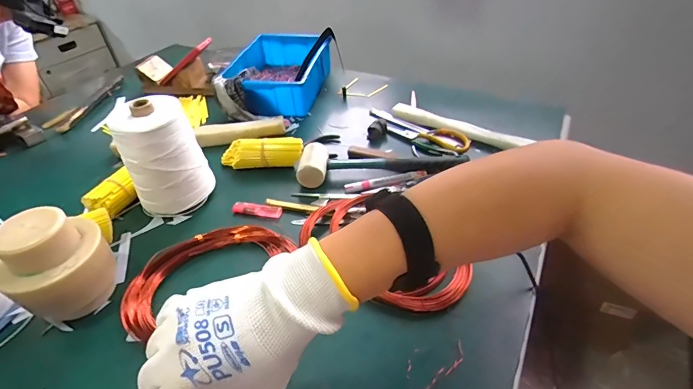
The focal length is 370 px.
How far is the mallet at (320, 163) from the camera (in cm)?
65.6
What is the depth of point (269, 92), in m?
0.865
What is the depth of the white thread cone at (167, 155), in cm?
57.8
